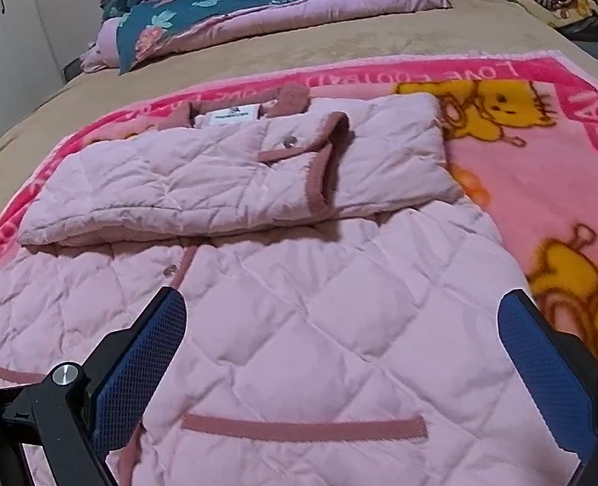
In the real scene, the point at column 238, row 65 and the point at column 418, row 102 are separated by 67.2 centimeters, point to point.
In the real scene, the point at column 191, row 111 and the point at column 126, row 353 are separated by 56.8 centimeters, point to point.
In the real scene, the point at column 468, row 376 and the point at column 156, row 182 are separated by 32.5 centimeters, point to point.
